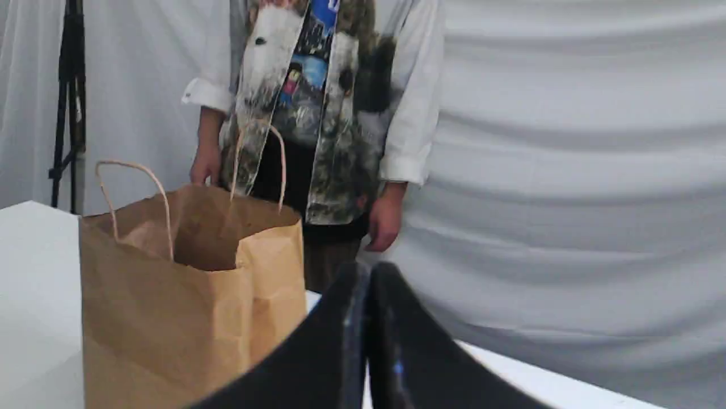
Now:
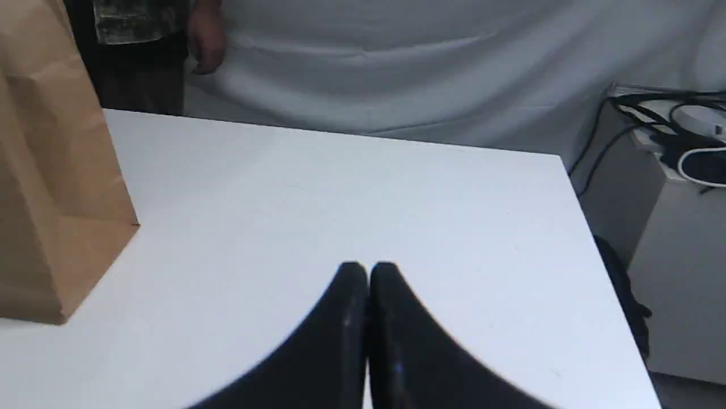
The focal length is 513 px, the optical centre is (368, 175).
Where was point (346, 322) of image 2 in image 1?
on the gripper
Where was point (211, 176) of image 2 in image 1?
hidden
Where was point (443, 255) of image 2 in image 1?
out of view
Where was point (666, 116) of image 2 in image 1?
out of view
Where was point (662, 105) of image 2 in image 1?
out of view
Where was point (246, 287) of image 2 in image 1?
out of view
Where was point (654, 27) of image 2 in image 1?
out of view
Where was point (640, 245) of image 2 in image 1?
out of view
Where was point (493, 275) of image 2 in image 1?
out of view
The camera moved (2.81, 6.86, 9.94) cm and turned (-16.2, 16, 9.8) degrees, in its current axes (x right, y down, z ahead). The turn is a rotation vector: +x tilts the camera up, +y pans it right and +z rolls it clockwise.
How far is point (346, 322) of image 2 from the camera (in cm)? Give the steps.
Same point in image 1: it moves with the camera, so can't triangulate
Estimated depth ≈ 8.6 cm
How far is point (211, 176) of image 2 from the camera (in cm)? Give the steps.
Same point in image 1: hidden, so can't triangulate
Estimated depth ≈ 67.9 cm
